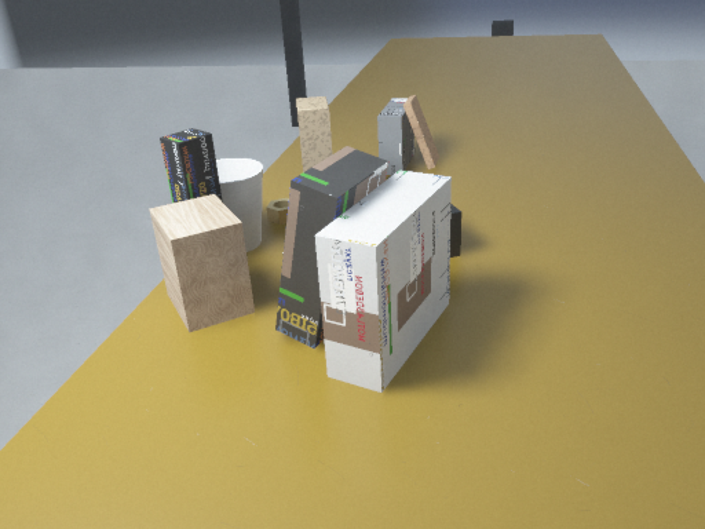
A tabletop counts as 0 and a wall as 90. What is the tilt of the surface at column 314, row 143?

approx. 90°

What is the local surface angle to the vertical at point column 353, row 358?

approx. 0°

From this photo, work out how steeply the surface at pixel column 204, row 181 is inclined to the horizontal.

approx. 90°

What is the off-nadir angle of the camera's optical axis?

approx. 62°

